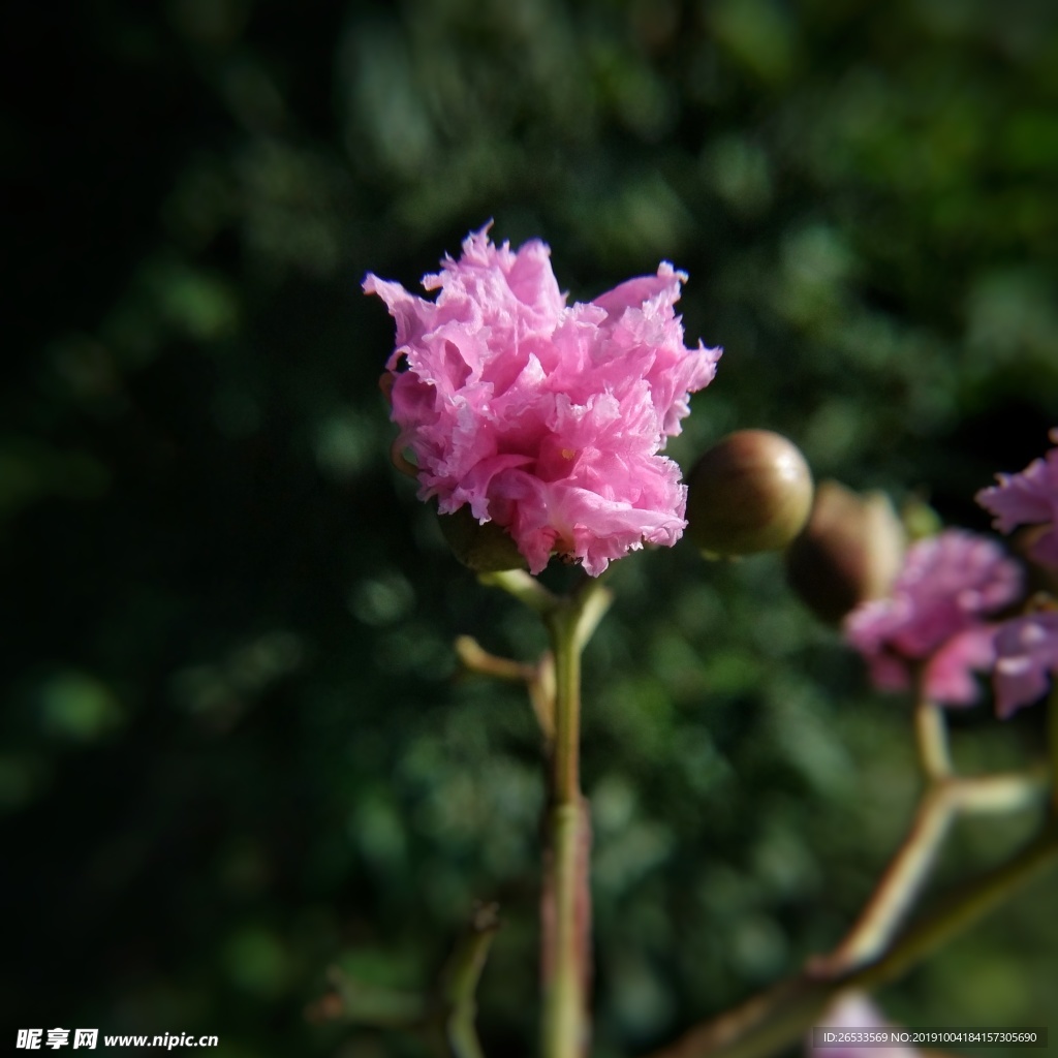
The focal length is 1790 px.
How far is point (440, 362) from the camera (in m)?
0.109
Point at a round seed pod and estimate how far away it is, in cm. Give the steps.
Pixel: (845, 552)
Edge pixels: (816, 614), (873, 492)
Apparent span = sqrt((873 - 816)^2 + (614 - 492)^2) = 135 px
Physical span: about 1.1 cm
Depth = focal length * physical span / apparent span = 1790 * 1.1 / 135 = 14.6 cm
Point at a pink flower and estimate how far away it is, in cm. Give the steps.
Pixel: (545, 400)
Edge pixels: (367, 276), (681, 527)
Apparent span = sqrt((681 - 367)^2 + (527 - 276)^2) = 402 px
Physical span: about 2.5 cm
Depth = focal length * physical span / apparent span = 1790 * 2.5 / 402 = 11.1 cm
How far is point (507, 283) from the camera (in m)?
0.113
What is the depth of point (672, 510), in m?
0.110
